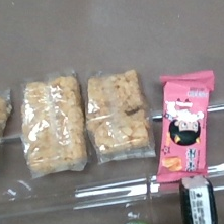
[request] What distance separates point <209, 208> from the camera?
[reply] About 33.5 cm.
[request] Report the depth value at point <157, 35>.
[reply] About 48.2 cm.
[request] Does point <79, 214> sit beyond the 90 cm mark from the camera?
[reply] No.
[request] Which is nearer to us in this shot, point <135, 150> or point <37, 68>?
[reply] Point <135, 150>.
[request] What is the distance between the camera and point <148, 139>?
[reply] About 42.3 cm.
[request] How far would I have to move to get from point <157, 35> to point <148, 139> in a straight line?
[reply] About 13.6 cm.
